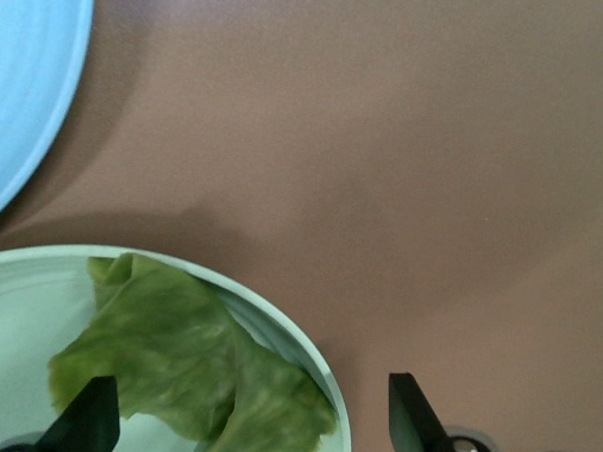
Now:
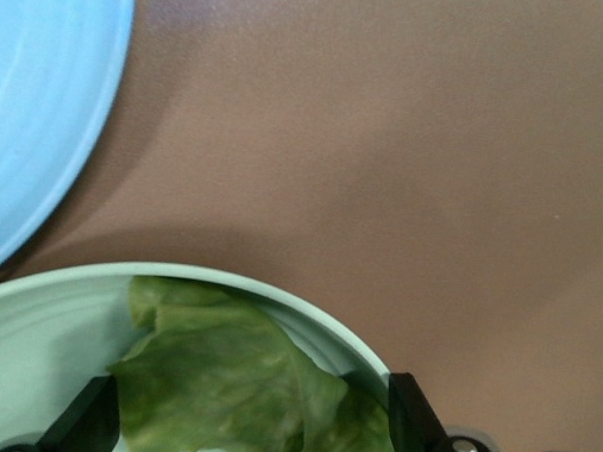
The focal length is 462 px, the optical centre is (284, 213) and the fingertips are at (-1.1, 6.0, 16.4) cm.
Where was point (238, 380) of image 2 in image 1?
[183, 351]
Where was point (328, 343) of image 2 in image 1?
[266, 323]
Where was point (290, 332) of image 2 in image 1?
[233, 311]
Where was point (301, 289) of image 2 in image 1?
[249, 276]
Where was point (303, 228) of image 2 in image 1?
[261, 220]
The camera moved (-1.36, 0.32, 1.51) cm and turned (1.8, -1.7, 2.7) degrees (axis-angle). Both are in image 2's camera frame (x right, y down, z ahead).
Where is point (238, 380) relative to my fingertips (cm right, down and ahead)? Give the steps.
In image 1: (183, 351)
Lens distortion: small
Without the rotation = (183, 351) rotated by (-1.8, 1.7, -2.7) degrees = (203, 370)
Shift in x = 203 − 238 = -35 px
Pixels from centre = 203 − 284 = -81 px
Depth = (focal length × move right − pixels from centre × move ahead) / shift = (462 × (-1.36) − (-81) × 1.51) / (-35) = (-628.32 − (-122.31)) / (-35) = -506.01 / (-35) = 14.5 cm
Right of the camera = (x − centre x) × depth / focal length = (238 − 284) × 14.5 / 462 = -1.4 cm
Down from the camera = (y − centre y) × depth / focal length = (380 − 213) × 14.5 / 462 = 5.2 cm
Offset = (right, down, depth) − fingertips = (-1.4, 5.2, 14.5) − (-1.1, 6.0, 16.4) = (-0.3, -0.8, -1.9) cm
Is that point where the fingertips would close? yes
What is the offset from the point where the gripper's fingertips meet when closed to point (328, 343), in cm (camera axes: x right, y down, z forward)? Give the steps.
In image 1: (266, 323)
Lens distortion: small
Without the rotation = (266, 323) rotated by (-1.8, 1.7, -2.7) degrees = (285, 339)
Shift in x = 285 − 328 = -43 px
Pixels from centre = 285 − 284 = 1 px
Depth = (focal length × move right − pixels from centre × move ahead) / shift = (462 × (-1.36) − 1 × 1.51) / (-43) = (-628.32 − 1.51) / (-43) = -629.83 / (-43) = 14.6 cm
Right of the camera = (x − centre x) × depth / focal length = (328 − 284) × 14.6 / 462 = 1.4 cm
Down from the camera = (y − centre y) × depth / focal length = (343 − 213) × 14.6 / 462 = 4.1 cm
Offset = (right, down, depth) − fingertips = (1.4, 4.1, 14.6) − (-1.1, 6.0, 16.4) = (2.5, -1.9, -1.8) cm
Is that point where the fingertips would close? no
